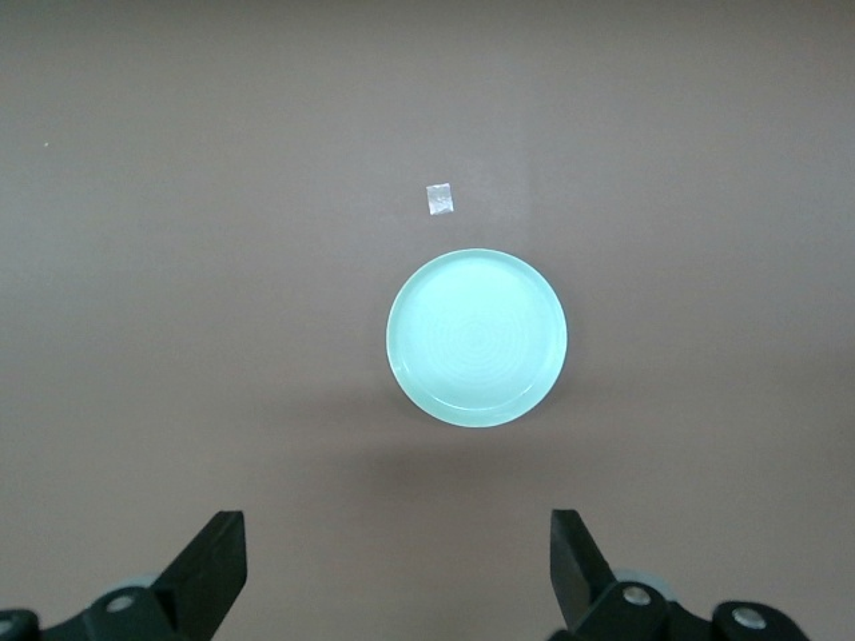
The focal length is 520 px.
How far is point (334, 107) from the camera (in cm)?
52.3
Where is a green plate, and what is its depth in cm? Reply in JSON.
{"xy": [476, 330], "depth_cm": 54.0}
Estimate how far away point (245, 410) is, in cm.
55.9
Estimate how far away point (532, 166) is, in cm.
52.4
